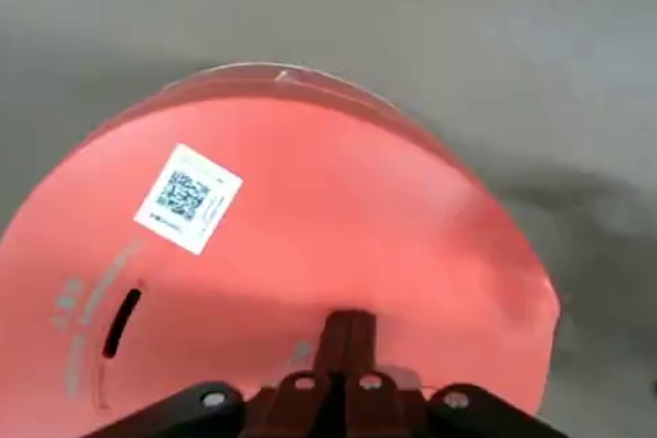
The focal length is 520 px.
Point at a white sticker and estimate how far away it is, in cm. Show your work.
Position in the image: (187, 195)
Edge pixels: (165, 238), (211, 161)
Span in pixels = sqrt((211 - 165)**2 + (238 - 161)**2) = 90 px
True span ~ 2.5 cm
Depth = focal length * true span / span in pixels = 520 * 2.5 / 90 = 14.4 cm
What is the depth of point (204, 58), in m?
0.306
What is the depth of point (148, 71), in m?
0.303
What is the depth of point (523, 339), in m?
0.164
